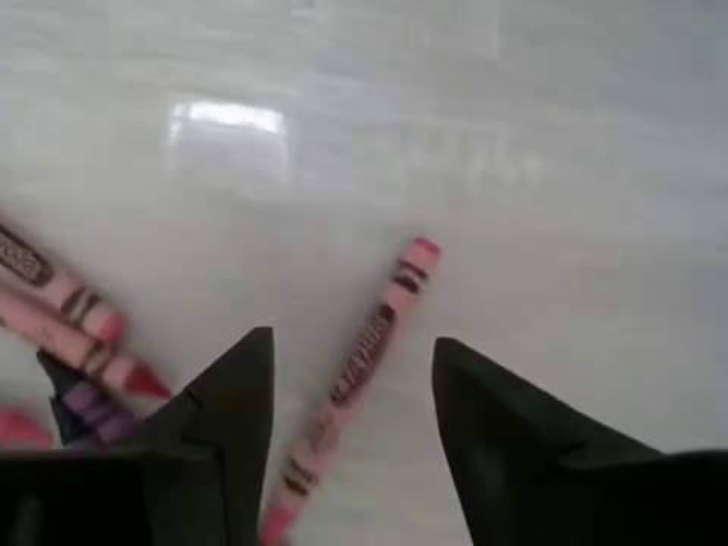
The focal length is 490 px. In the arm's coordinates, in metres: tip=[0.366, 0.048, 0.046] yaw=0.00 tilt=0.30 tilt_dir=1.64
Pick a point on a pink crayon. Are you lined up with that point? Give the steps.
Pink crayon: pixel (352, 364)
Where the gripper would land: (345, 336)
Error right in the picture ≈ 0.002 m
Error up in the picture ≈ -0.008 m
Picture right, in the arm's axes = (cos(yaw), sin(yaw)) = (cos(0.00), sin(0.00)) = (1.000, 0.000)
Picture up, in the arm's axes = (-sin(yaw), cos(yaw)) = (0.000, 1.000)
Move = error right × picture right + error up × picture up = 0.002 × (1.000, 0.000) + (-0.008) × (0.000, 1.000) = (0.002, -0.008) m
Goal = tip + move = (0.366, 0.048) + (0.002, -0.008) = (0.368, 0.040) m
Distance to move = √(0.002² + (-0.008)²) = 0.008 m
Lined up (within 0.02 m)? 0.008 < 0.02, so yes
